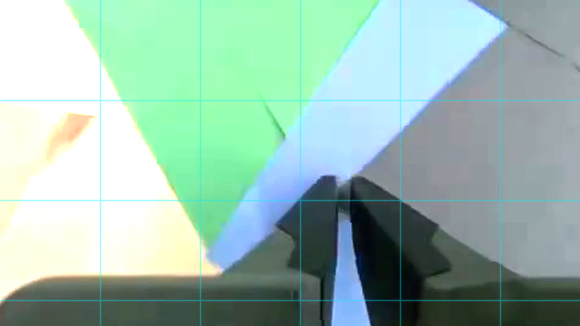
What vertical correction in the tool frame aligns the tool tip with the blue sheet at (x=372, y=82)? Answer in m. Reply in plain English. 0.026 metres up in the tool frame.
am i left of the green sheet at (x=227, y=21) no
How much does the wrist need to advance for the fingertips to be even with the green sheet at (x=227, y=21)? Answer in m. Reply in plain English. Approximately 0.030 metres.
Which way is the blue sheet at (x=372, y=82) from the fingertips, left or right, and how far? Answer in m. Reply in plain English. 0.009 metres to the right, approximately.
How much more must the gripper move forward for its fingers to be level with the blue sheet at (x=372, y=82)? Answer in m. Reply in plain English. Around 0.030 metres forward.
